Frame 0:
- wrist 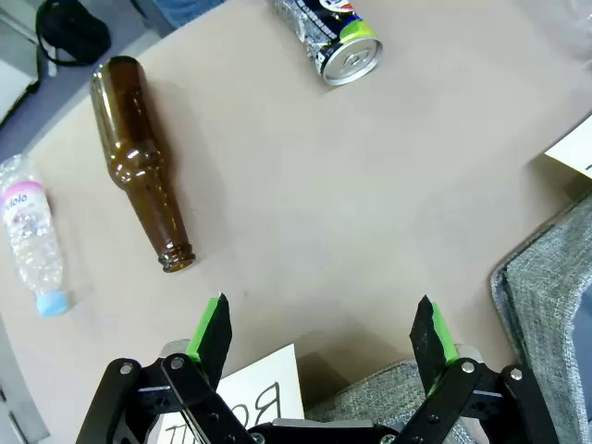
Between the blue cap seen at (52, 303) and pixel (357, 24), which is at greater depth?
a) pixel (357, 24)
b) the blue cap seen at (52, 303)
b
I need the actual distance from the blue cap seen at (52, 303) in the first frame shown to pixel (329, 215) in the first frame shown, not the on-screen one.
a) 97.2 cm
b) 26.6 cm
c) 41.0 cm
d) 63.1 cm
b
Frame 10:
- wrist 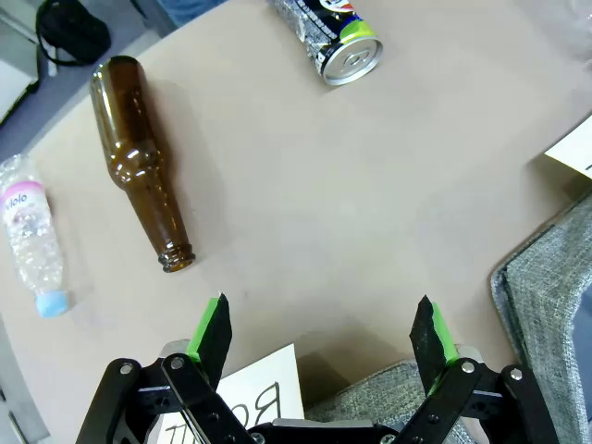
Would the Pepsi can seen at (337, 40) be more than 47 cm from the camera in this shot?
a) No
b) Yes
a
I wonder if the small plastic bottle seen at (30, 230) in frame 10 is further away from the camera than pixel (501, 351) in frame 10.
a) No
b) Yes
b
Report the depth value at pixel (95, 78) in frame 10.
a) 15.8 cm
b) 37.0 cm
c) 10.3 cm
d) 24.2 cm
d
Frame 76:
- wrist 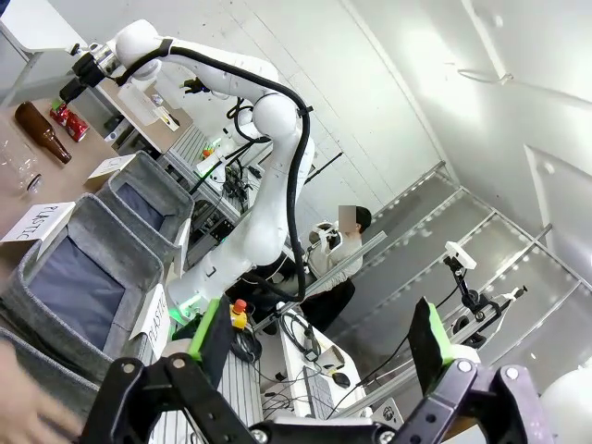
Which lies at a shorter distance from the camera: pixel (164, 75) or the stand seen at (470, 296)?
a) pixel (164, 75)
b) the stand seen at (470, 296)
b
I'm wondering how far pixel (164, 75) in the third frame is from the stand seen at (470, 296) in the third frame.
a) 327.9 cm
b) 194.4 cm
a
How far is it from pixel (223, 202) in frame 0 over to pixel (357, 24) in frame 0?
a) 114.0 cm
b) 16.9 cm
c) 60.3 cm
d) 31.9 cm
b
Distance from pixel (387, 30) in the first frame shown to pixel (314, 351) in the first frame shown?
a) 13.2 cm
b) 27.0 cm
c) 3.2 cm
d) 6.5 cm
b
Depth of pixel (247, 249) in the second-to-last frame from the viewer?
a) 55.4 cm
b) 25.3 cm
b
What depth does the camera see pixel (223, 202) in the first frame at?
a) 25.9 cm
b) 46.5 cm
a
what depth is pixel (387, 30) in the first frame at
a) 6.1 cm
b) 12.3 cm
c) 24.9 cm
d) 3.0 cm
c
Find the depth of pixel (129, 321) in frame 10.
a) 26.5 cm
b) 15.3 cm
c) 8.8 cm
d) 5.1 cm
a
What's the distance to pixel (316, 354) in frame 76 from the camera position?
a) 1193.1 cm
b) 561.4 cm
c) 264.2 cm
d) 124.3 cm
d
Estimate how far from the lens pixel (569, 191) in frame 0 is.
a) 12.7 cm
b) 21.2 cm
b
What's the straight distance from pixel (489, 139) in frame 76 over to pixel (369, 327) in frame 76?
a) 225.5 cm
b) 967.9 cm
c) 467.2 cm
a
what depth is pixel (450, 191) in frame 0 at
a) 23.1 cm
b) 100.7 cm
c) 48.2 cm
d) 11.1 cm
a
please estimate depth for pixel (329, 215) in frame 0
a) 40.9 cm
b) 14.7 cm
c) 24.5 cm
c
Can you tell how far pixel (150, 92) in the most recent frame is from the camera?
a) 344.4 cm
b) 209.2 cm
b
